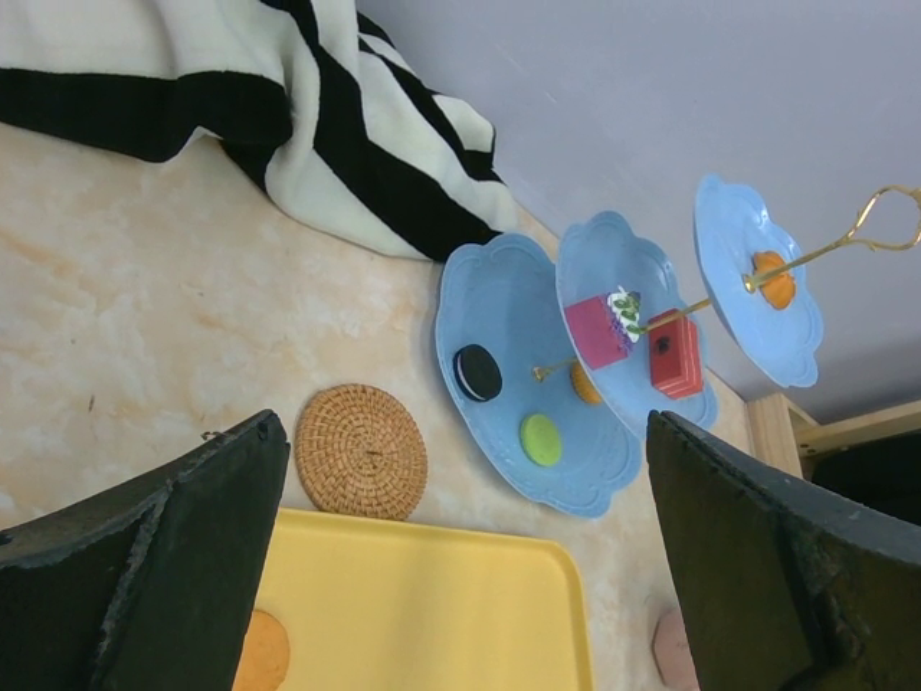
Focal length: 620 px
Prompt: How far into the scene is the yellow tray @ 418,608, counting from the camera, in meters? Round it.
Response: 0.38 meters

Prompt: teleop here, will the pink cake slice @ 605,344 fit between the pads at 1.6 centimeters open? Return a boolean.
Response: False

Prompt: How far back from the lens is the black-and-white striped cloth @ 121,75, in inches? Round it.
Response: 13 inches

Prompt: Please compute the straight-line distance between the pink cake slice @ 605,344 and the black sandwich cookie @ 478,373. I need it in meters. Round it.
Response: 0.11 meters

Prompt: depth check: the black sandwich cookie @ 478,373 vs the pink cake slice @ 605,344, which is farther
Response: The black sandwich cookie

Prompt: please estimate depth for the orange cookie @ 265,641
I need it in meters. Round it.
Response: 0.31 meters

